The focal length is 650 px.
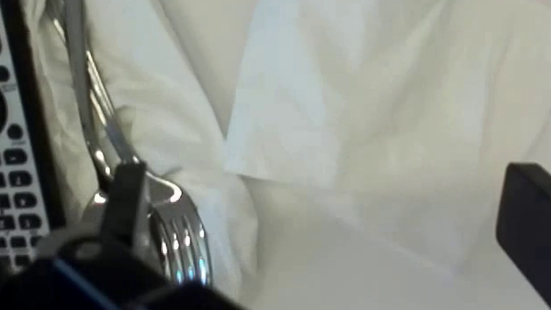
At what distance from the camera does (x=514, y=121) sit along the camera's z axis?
236 millimetres

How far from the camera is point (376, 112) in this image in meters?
0.25

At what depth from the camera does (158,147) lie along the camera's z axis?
0.26 m

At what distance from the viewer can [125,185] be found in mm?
139

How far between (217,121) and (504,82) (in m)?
0.10

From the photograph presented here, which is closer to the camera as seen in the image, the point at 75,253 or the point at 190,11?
the point at 75,253

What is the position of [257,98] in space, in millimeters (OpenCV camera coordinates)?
(-7, -22, 253)

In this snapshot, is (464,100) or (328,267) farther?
(328,267)

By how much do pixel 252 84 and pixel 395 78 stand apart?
0.05 m

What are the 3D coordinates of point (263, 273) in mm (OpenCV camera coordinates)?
(-6, 49, 275)

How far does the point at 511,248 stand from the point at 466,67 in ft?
0.29

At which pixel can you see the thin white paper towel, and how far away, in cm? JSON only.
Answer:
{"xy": [379, 74], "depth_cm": 24.2}

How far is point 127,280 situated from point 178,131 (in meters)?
0.16

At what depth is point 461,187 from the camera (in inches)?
9.71

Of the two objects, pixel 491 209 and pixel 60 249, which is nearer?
pixel 60 249

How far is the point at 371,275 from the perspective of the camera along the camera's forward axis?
26.5 centimetres

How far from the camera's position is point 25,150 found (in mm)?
261

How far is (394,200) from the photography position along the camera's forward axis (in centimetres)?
25.3
